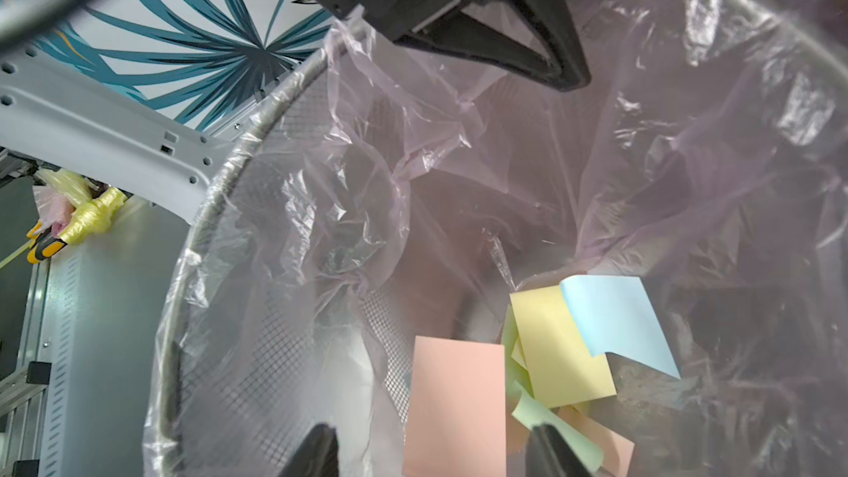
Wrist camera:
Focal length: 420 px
### Left of the end effector or right of it, where's the pink sticky note at (457, 415)?
Right.

### Estimate how much forward motion is left before the fingertips come level with the pink sticky note at (457, 415). Round it.
0.09 meters.

